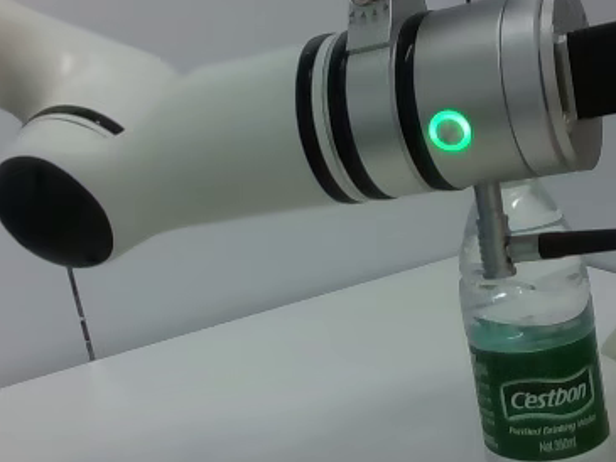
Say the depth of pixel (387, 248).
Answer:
95.4 centimeters
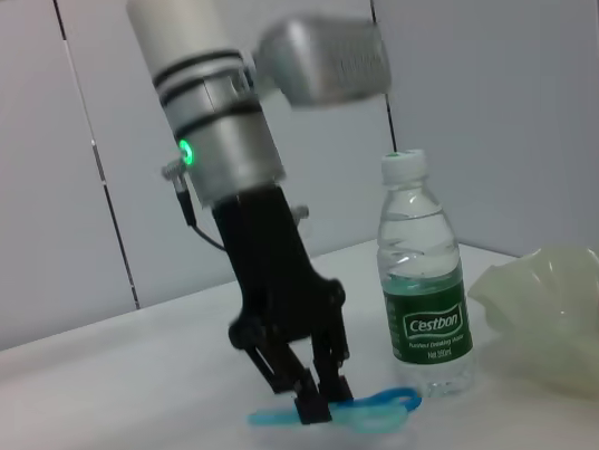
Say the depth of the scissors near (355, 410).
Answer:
39.1 centimeters
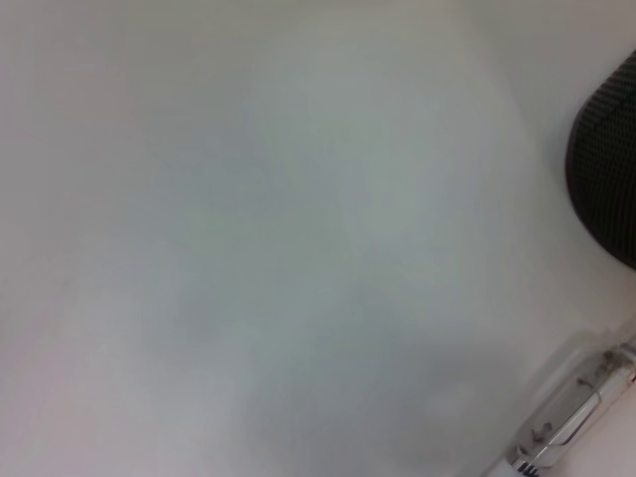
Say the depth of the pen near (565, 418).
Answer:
19.4 centimeters
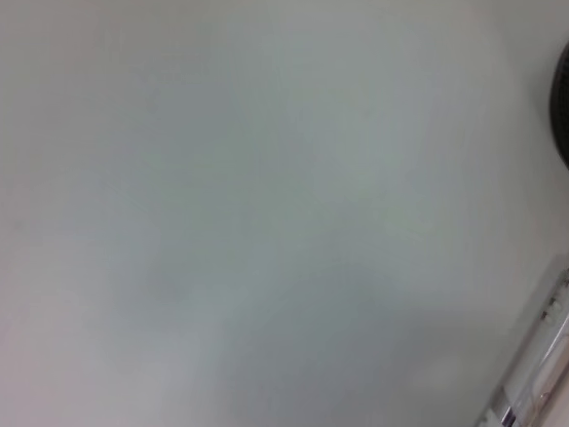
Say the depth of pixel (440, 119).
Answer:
20.5 centimeters
